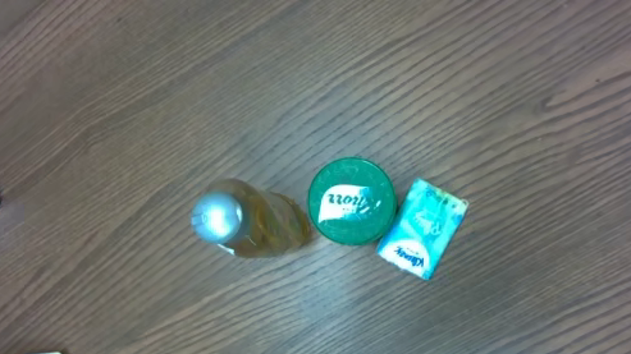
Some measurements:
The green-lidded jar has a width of 6.4 cm.
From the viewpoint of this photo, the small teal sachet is 34.6 cm away.
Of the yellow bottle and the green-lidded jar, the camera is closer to the yellow bottle.
